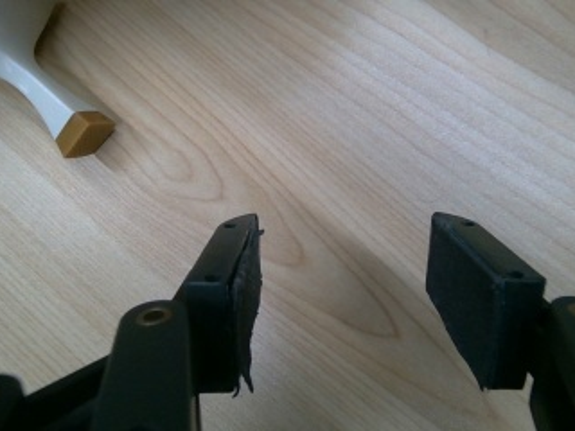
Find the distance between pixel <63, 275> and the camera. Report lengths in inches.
5.7 inches

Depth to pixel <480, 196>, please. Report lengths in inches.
5.1 inches

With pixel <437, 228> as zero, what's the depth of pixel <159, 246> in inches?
2.0 inches

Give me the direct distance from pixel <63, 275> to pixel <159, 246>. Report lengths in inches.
1.4 inches

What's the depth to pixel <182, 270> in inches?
5.5 inches

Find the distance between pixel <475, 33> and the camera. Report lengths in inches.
5.3 inches

